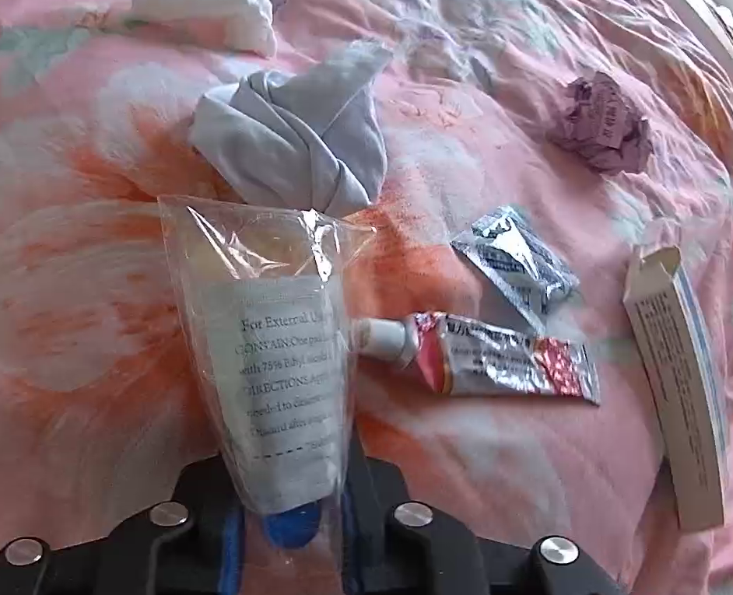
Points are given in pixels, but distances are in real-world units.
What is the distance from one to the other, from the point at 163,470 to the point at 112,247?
0.192 feet

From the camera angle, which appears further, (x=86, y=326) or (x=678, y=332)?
(x=678, y=332)

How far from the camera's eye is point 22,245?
0.109m

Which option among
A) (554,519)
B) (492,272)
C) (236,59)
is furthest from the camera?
(236,59)

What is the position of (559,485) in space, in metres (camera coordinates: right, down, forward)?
(0.060, 0.056, 0.129)

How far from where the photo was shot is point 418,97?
0.208 metres

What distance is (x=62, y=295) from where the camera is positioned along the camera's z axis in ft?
0.345

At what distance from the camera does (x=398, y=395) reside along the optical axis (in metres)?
0.125

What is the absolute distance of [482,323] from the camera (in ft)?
0.459

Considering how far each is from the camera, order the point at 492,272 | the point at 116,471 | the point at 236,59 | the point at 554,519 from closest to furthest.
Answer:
the point at 116,471
the point at 554,519
the point at 492,272
the point at 236,59

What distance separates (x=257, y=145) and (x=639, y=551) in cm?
20.8

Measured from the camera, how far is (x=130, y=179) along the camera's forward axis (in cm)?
11.8

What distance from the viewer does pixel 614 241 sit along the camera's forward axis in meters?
0.219

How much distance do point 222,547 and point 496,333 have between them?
99 millimetres

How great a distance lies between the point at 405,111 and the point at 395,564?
16.9 cm

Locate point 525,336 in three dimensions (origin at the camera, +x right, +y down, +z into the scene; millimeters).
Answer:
(51, 12, 146)

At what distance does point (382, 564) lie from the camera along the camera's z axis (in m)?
0.070

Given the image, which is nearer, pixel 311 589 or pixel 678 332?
pixel 311 589

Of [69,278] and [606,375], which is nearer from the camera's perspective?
[69,278]

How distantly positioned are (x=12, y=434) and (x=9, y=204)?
0.070 metres

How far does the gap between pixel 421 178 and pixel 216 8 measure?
111 mm

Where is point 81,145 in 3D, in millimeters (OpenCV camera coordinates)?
(-85, -47, 121)

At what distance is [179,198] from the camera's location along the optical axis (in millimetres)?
85
